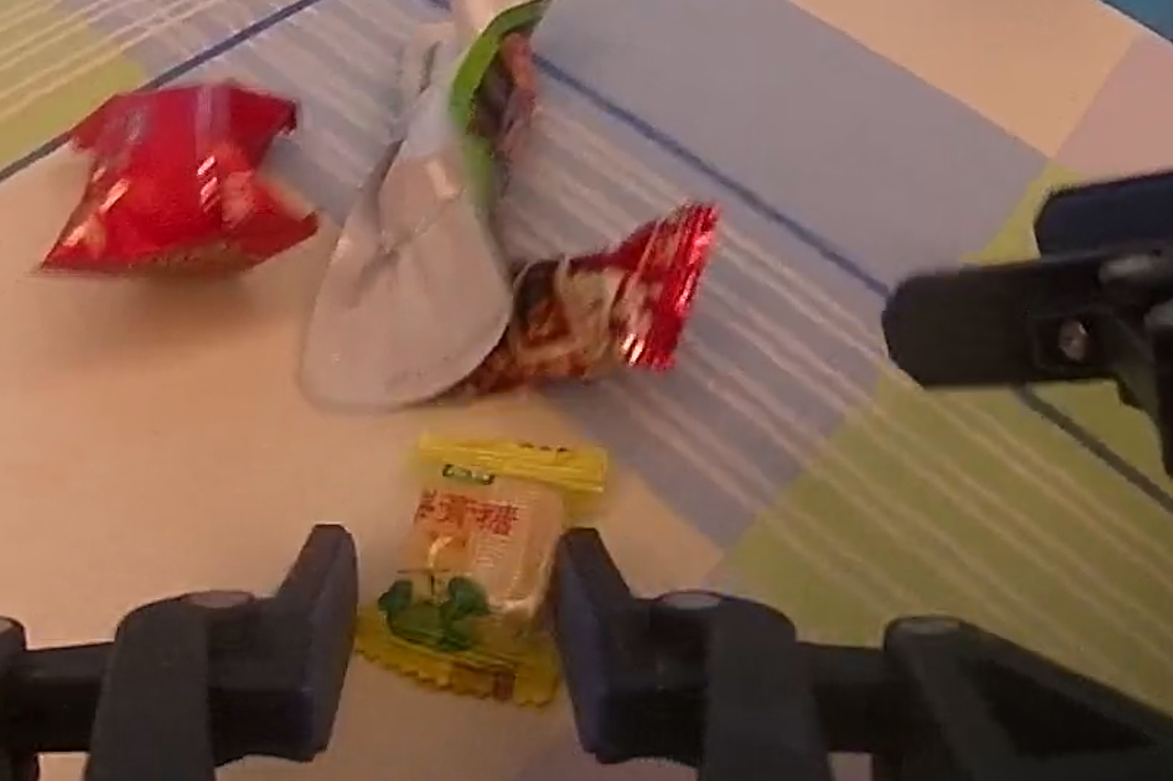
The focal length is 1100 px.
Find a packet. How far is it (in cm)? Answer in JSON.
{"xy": [461, 614], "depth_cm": 15.3}
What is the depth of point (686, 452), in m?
0.19
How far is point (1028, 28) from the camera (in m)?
0.29
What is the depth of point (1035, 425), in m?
0.19
